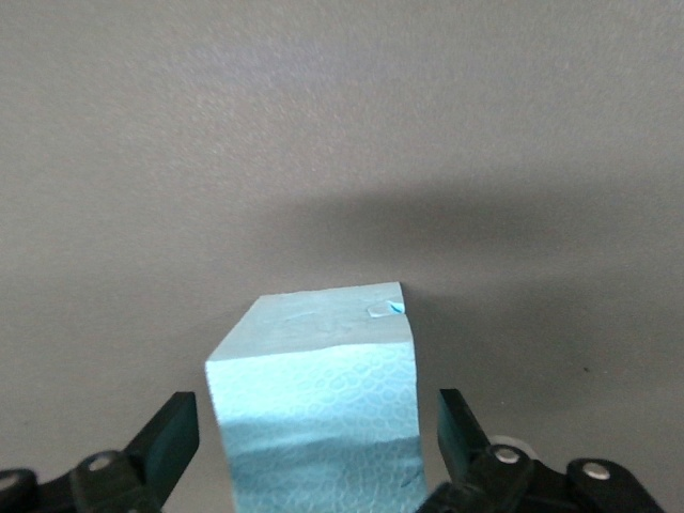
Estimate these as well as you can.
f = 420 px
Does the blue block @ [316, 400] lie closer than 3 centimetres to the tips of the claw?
No
